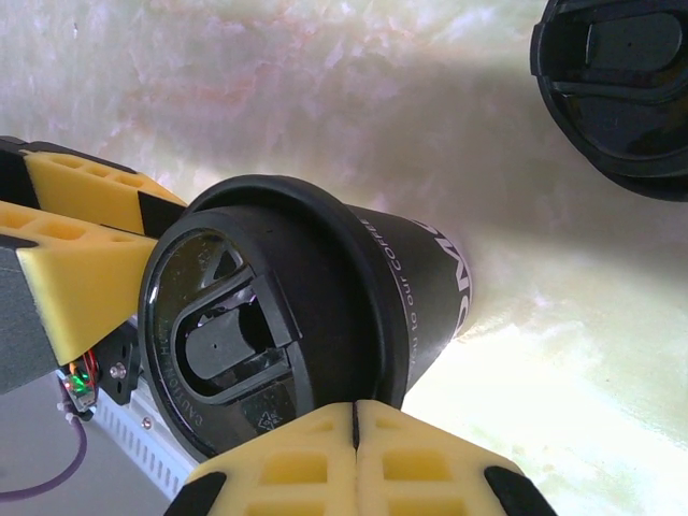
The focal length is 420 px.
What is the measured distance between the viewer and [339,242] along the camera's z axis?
10.1 cm

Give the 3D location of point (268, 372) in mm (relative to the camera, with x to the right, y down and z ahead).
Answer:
(-18, 26, 95)

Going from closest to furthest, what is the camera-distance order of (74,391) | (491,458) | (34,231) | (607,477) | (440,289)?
(491,458)
(34,231)
(440,289)
(607,477)
(74,391)

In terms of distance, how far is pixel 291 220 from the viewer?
105mm

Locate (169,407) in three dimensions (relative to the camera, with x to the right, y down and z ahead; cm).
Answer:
(-5.1, 4.3, 11.9)

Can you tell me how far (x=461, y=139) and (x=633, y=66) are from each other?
8.2 cm

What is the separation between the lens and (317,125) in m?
0.233

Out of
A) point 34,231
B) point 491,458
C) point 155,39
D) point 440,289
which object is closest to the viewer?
point 491,458

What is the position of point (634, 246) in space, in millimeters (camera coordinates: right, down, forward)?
(109, -5, 157)

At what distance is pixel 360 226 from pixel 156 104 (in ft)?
0.910

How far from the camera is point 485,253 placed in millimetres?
188

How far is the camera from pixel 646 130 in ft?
0.372

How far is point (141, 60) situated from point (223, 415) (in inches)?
12.24

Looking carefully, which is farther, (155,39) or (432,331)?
(155,39)

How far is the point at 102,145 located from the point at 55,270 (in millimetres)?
306

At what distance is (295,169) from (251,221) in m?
0.152

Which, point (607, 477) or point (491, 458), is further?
point (607, 477)

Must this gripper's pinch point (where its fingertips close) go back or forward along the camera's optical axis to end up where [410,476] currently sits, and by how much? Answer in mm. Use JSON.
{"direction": "back", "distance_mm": 21}

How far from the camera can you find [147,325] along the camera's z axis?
0.121 metres

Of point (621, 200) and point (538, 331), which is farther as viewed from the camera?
point (538, 331)

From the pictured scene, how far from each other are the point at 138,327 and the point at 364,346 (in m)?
0.070

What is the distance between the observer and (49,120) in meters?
0.410

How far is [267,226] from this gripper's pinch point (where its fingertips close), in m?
0.049

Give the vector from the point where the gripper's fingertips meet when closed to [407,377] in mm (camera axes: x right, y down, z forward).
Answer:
(13, -8, 8)

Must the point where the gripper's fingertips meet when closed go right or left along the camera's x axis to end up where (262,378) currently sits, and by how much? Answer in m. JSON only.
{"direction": "left", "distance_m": 0.021}

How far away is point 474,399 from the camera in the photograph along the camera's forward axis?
0.643 ft

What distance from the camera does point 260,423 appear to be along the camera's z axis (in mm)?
103
